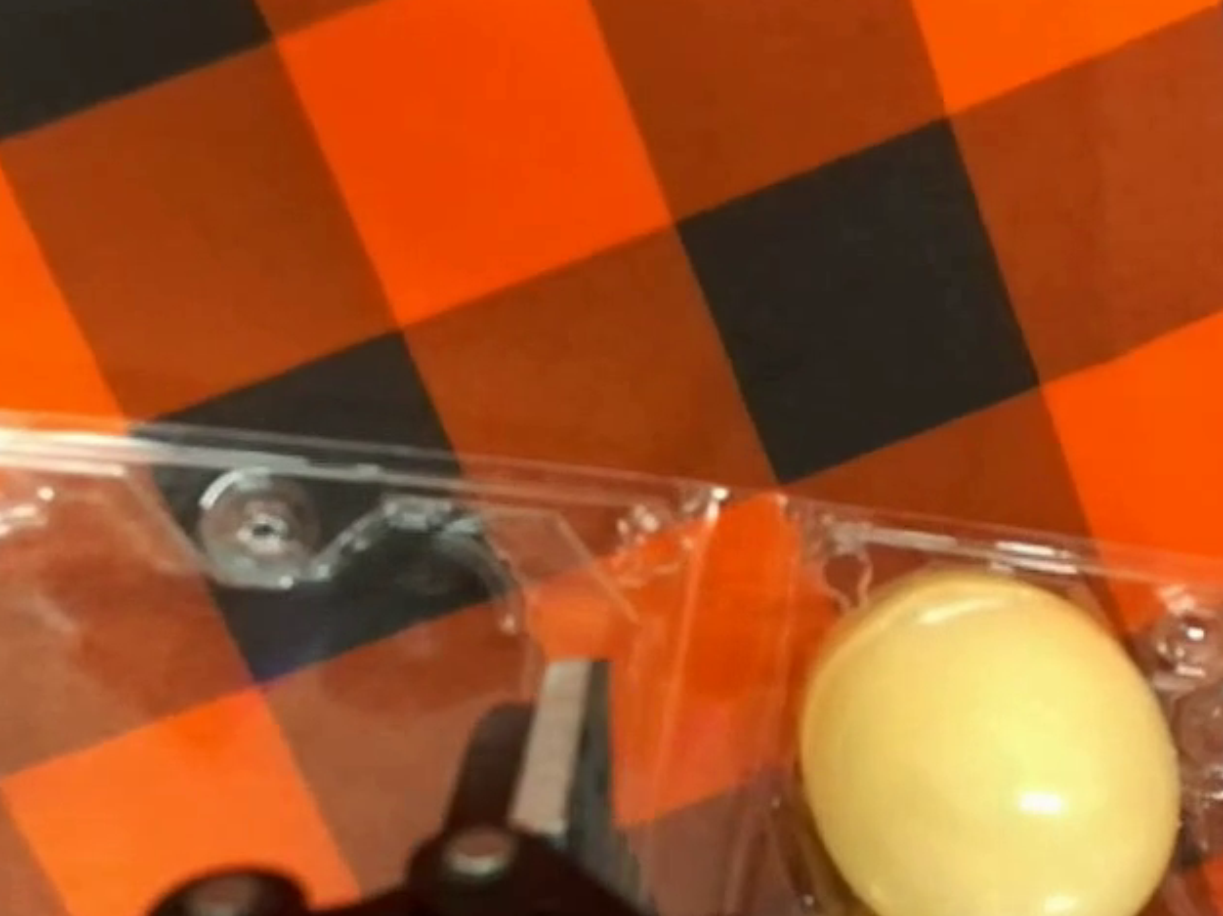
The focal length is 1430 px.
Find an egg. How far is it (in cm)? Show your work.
Location: (981, 731)
Edge pixels: (837, 870), (1138, 669)
Span in the image = sqrt((1138 - 837)**2 + (870 - 669)**2) = 362 px
Physical span ~ 4.3 cm
Distance from the camera = focal length * physical span / span in the image = 1430 * 4.3 / 362 = 17.0 cm
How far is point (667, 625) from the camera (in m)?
0.208
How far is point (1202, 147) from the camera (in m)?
0.201
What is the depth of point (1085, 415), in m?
0.207
